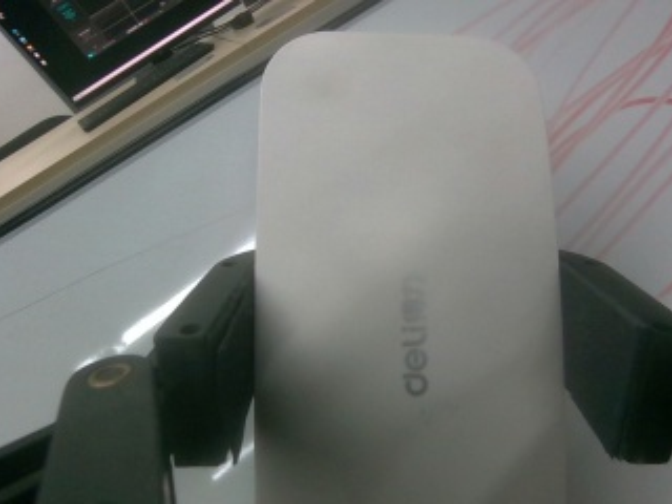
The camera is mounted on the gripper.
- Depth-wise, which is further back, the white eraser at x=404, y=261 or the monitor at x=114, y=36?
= monitor
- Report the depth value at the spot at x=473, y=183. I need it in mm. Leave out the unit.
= 92
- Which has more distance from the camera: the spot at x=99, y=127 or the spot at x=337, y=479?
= spot at x=99, y=127
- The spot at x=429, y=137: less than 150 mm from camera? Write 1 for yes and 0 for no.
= 1
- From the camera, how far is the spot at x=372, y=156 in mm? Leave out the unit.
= 93
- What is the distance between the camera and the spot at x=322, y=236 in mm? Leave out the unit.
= 91
